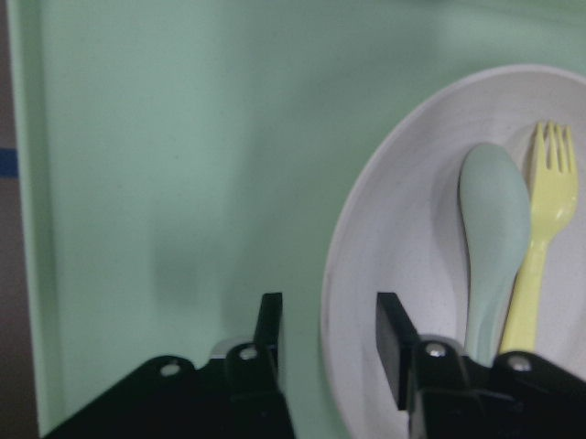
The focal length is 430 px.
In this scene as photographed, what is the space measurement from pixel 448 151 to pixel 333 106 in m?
0.054

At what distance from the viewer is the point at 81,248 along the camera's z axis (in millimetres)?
150

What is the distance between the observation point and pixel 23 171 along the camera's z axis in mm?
138

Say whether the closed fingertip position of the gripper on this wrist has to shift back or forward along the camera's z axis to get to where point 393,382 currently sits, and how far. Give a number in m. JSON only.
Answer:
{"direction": "back", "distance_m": 0.026}

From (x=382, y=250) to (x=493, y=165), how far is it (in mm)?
59

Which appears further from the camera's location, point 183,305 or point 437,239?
point 437,239

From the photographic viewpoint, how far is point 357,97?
0.570ft

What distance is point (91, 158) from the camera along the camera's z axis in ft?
0.485

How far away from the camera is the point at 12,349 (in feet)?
0.474

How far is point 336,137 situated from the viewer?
0.569 ft

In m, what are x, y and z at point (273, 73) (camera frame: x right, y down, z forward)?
(-0.010, -0.055, 0.163)

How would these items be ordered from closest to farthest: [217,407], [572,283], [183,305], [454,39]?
[217,407] < [183,305] < [454,39] < [572,283]

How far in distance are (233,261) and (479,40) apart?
0.143 meters

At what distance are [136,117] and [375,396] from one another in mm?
151

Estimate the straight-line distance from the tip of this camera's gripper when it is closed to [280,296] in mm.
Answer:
23

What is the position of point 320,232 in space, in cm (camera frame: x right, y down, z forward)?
(0.8, 0.6, 17.5)

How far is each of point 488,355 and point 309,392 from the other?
0.091 metres

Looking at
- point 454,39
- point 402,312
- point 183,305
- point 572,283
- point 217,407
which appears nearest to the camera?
point 217,407

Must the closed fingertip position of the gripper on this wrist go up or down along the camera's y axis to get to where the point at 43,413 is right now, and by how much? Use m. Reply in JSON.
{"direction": "down", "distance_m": 0.030}

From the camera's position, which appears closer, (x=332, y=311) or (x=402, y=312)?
(x=402, y=312)

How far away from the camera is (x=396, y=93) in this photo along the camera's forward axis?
17.9cm

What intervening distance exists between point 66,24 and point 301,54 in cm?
8.1

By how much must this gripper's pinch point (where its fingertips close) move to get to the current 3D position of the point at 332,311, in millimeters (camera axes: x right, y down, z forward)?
(1, -2, 11)

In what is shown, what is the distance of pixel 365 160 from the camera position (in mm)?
179

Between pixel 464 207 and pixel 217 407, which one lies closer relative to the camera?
pixel 217 407

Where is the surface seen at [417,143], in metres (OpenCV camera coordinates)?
(0.048, -0.030, 0.174)

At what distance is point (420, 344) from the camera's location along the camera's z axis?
4.61 inches
